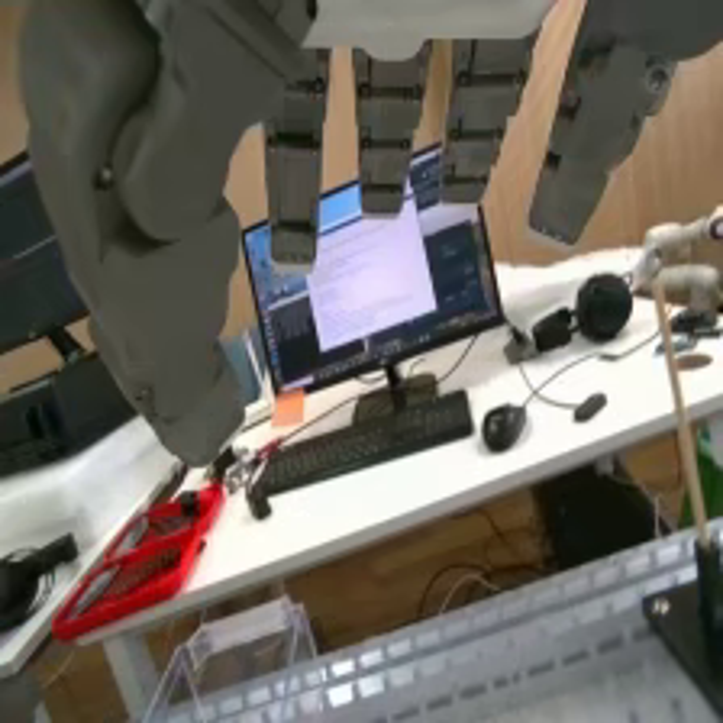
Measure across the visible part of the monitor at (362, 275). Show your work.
True size ≈ 52.6 cm
Edges: (260, 315), (483, 229)
Size in the image = √((483 - 260)² + (315 - 229)²) = 239 px
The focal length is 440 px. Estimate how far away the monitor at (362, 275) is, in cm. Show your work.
Distance = focal length × true size / size in the image = 440 × 52.6 / 239 = 96.8 cm
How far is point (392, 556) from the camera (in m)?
1.920
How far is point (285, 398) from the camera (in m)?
1.031
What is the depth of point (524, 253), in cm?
253.0
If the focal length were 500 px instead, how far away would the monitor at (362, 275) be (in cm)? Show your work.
Distance = focal length × true size / size in the image = 500 × 52.6 / 239 = 110.0 cm
